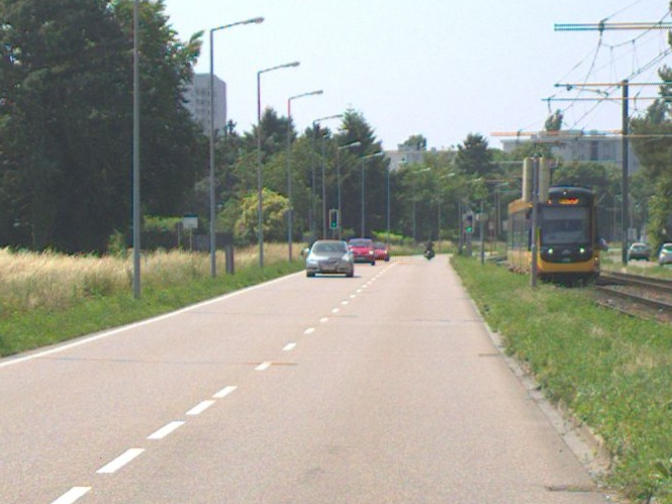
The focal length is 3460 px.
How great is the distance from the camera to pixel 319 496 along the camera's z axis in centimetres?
2157

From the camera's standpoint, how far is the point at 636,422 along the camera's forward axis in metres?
28.0

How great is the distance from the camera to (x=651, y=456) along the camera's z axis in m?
24.1

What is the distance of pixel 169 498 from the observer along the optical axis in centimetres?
2122

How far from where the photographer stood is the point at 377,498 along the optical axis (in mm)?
21335

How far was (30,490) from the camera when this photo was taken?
21.9 meters
